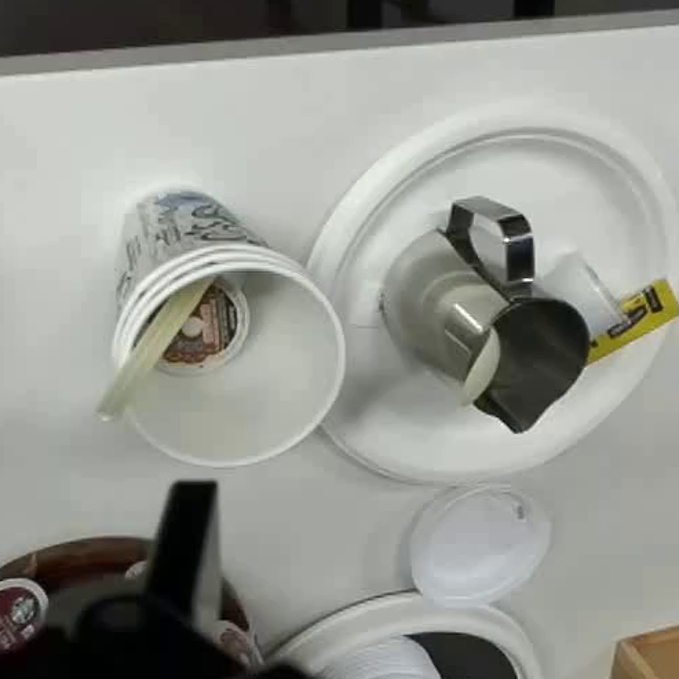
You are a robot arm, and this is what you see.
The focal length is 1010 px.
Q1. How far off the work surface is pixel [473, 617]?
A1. Approx. 0.021 m.

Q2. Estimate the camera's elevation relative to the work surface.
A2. Approx. 0.460 m.

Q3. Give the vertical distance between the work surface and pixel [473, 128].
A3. Approx. 0.018 m.

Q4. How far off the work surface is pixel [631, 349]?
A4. Approx. 0.015 m.

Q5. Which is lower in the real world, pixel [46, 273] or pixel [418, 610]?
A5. Pixel [46, 273].

